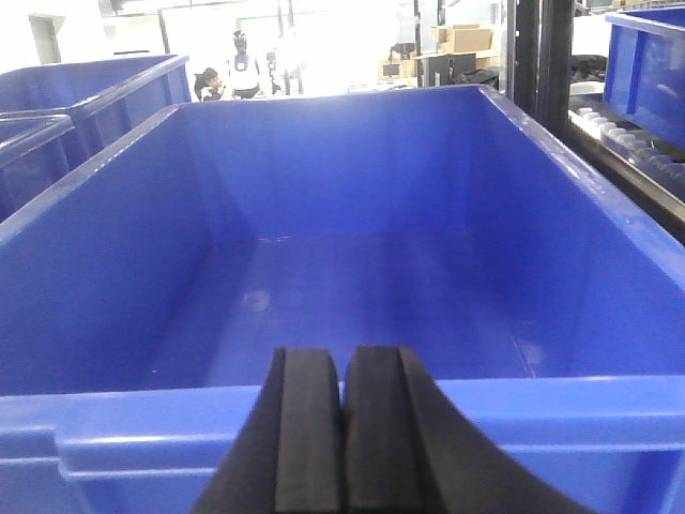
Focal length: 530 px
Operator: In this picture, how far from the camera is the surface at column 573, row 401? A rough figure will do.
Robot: 16 cm
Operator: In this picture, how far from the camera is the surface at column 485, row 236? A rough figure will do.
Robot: 53 cm
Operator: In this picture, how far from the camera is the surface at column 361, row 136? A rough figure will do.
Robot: 58 cm
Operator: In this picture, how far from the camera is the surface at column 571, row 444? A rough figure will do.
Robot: 16 cm
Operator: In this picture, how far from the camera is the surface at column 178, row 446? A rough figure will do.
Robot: 16 cm
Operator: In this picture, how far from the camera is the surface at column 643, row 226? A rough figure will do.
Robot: 26 cm
